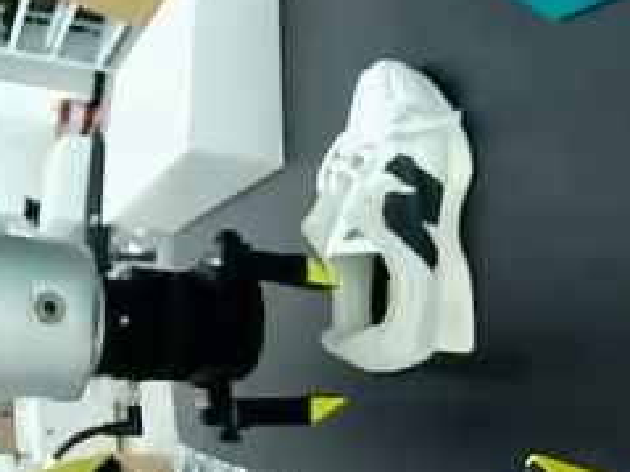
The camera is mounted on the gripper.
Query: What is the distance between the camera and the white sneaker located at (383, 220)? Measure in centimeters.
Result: 44 cm
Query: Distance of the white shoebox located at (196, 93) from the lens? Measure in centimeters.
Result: 65 cm
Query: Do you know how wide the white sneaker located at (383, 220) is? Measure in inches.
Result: 5 in
